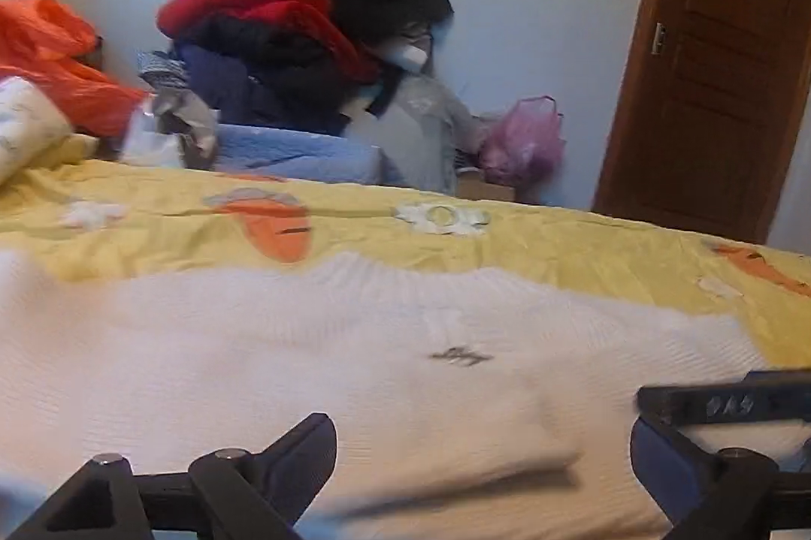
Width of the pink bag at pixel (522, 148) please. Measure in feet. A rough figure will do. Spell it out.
One foot.

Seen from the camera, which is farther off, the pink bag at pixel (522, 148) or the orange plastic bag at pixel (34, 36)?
The pink bag.

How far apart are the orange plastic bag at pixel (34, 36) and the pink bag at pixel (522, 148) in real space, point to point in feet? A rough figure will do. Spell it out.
Five feet.

